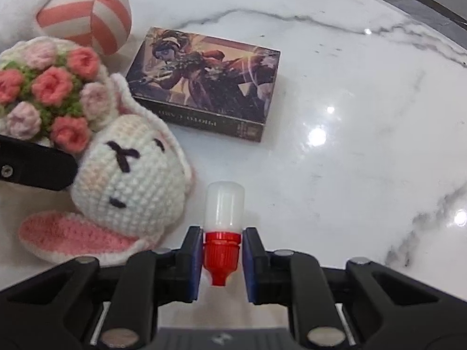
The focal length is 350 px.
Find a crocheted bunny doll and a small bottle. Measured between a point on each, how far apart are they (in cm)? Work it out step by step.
Crocheted bunny doll: at (131, 185), depth: about 15.2 cm
Small bottle: at (223, 217), depth: about 15.0 cm
Offset in the image plane: about 4.3 cm
Depth offset = 15.2 - 15.0 = 0.2 cm
Total distance = sqrt(offset in the image plane^2 + depth offset^2) = sqrt(4.3^2 + 0.2^2) = 4.3 cm
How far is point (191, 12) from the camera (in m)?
0.262
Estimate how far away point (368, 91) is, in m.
0.235
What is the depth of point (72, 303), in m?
0.066
